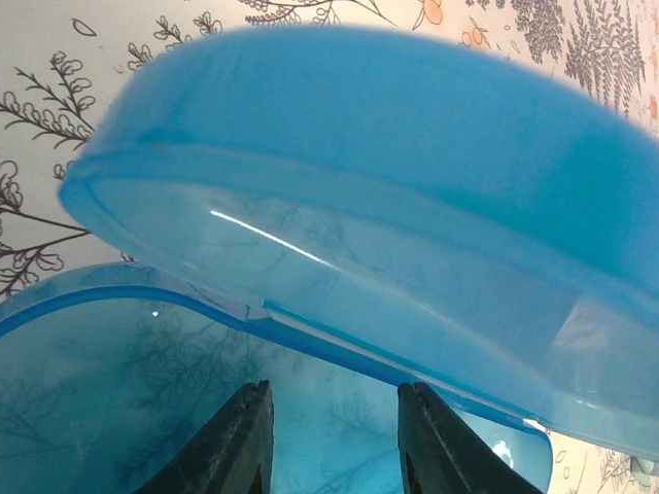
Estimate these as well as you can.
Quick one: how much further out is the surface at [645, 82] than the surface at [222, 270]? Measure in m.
About 0.239 m

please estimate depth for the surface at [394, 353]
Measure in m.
About 0.135 m

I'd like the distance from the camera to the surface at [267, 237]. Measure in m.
About 0.110 m

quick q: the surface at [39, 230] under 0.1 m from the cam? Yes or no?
Yes

